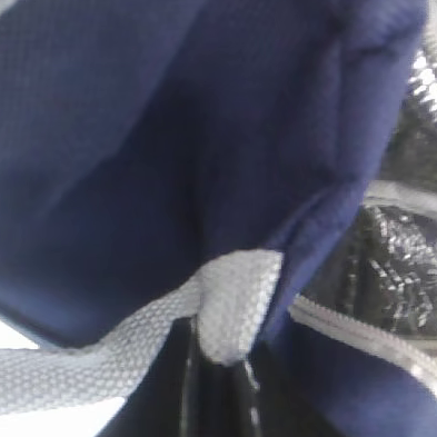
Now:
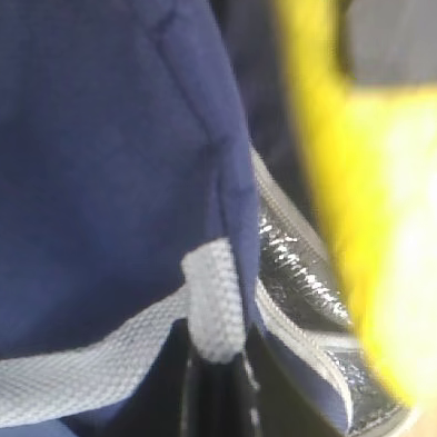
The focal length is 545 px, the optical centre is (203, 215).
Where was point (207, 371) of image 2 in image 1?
on the gripper
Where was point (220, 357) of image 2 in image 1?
moved
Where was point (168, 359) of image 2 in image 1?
on the gripper
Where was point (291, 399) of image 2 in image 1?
on the gripper
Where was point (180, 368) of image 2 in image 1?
on the gripper
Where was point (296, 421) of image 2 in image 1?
on the gripper
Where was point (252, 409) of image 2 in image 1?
on the gripper
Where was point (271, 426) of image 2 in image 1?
on the gripper
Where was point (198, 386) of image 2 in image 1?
on the gripper
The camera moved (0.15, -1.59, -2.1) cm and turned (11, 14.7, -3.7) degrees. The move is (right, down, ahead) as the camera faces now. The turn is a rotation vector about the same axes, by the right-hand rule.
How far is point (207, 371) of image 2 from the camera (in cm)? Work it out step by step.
Same point in image 1: it moves with the camera, so can't triangulate
Depth by eye ≈ 10.0 cm
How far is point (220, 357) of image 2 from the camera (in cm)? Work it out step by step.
Same point in image 1: it moved, so can't triangulate
Depth by eye ≈ 10.1 cm
